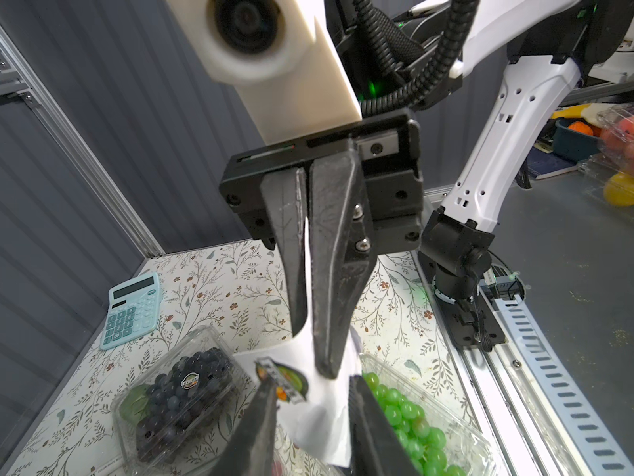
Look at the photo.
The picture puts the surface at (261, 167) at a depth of 12.8 centimetres.
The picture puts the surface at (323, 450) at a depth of 9.4 centimetres.
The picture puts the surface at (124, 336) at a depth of 55.2 centimetres.
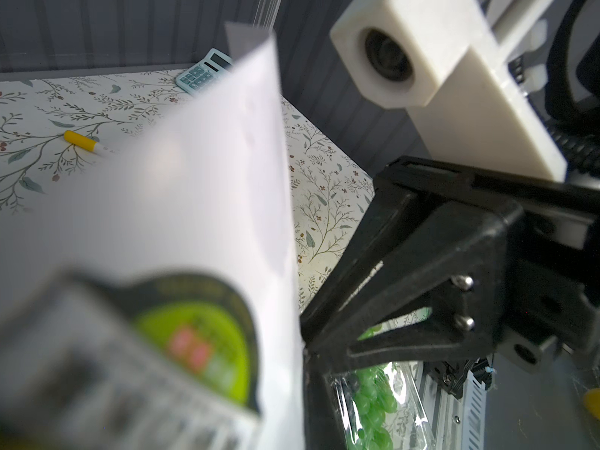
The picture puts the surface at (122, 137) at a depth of 38.8 centimetres.
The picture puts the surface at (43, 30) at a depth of 38.5 centimetres.
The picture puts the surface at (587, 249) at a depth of 7.5 centimetres.
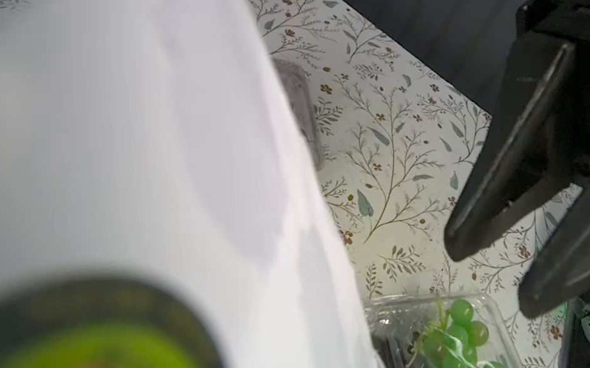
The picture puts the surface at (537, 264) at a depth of 11.6 centimetres.
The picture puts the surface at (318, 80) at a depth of 54.9 centimetres.
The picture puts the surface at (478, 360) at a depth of 31.9 centimetres.
